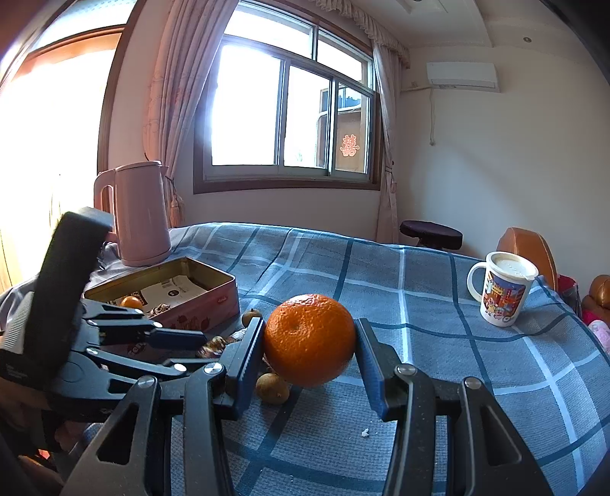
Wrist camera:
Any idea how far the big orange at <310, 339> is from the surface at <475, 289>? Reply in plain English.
Around 37.8 centimetres.
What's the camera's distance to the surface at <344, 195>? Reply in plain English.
193.6 centimetres from the camera.
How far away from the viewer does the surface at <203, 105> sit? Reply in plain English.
Somewhere near 96.2 centimetres.
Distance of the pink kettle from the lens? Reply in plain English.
40.5 centimetres, roughly.
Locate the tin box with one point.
<214, 301>
